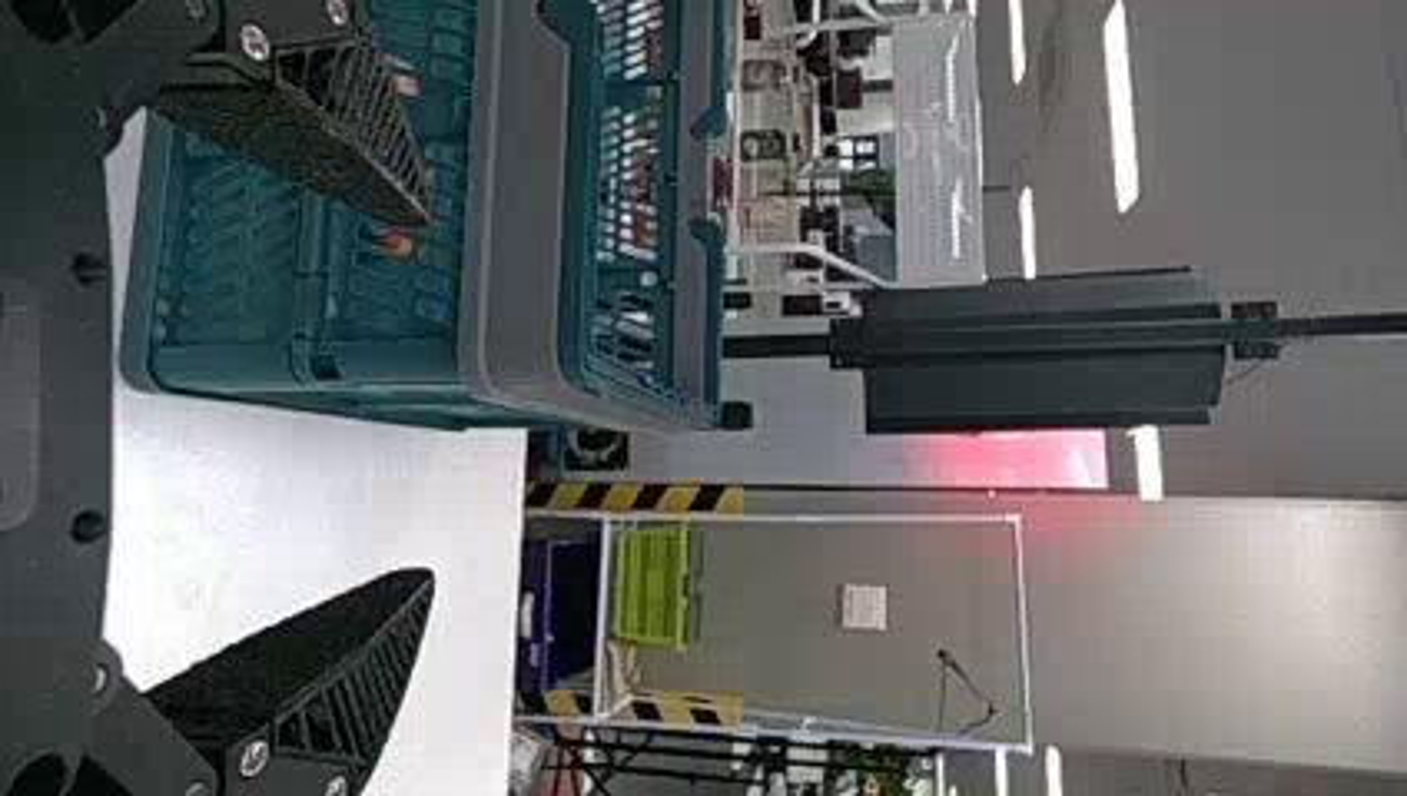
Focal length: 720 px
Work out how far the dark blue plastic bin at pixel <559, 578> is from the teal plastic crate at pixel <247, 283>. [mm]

Best guess: 1782 mm.

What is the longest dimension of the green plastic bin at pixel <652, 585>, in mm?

I'd say 313 mm.

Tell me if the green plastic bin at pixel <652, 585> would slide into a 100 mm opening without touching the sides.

Nope

